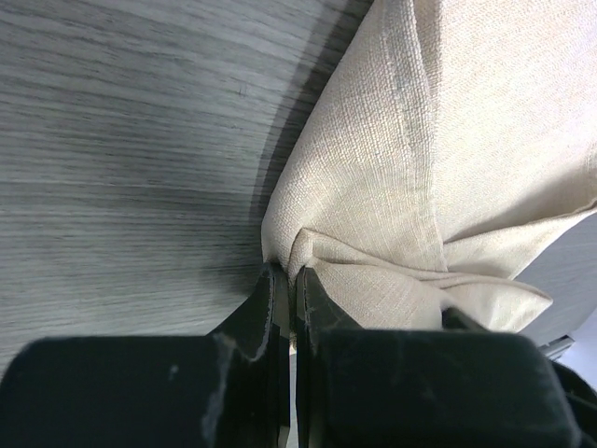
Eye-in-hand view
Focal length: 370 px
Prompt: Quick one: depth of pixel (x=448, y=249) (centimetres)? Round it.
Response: 21 centimetres

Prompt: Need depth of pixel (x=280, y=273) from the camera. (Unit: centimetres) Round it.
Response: 13 centimetres

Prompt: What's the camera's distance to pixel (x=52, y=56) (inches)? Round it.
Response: 3 inches

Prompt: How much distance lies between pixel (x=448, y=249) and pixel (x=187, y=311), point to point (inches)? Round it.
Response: 6 inches

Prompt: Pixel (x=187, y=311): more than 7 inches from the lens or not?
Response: nope

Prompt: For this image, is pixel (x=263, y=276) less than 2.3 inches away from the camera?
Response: nope

